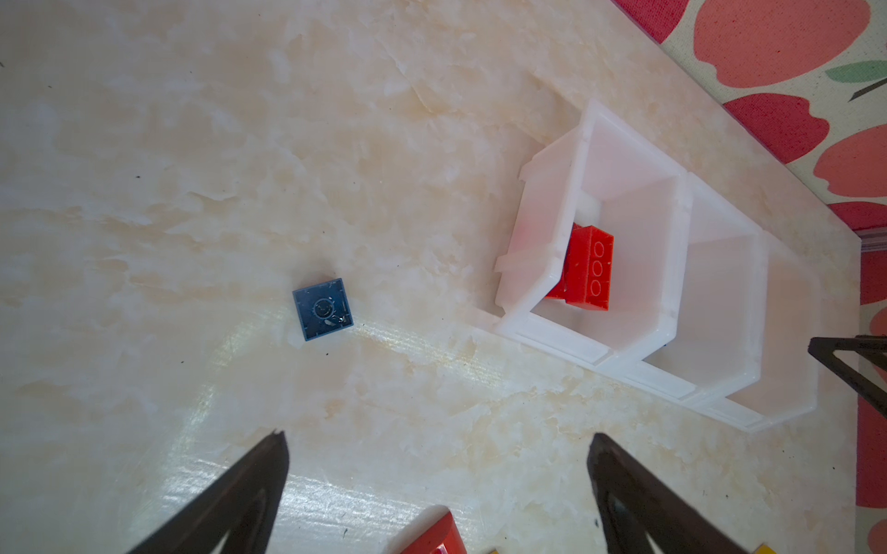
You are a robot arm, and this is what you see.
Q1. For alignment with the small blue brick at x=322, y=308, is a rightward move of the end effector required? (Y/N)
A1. N.

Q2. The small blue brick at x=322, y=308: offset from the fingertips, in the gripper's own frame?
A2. 0.075 m left, 0.028 m down, 0.117 m forward.

